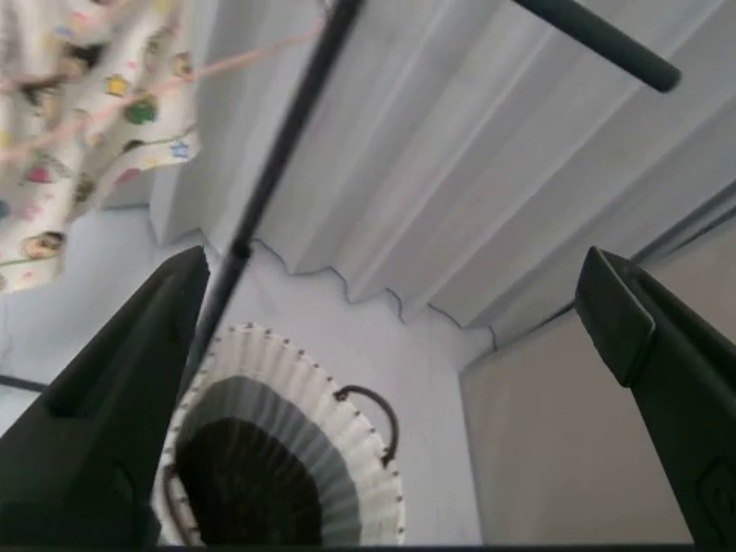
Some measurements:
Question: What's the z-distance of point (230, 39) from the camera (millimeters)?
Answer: 975 millimeters.

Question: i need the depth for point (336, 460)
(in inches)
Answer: 37.6 inches.

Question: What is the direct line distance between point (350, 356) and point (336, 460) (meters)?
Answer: 0.543 meters.

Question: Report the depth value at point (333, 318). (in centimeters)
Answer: 153.2 centimeters.

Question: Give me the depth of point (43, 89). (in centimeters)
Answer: 44.2 centimeters.

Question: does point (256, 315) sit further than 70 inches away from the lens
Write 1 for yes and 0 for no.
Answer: 0

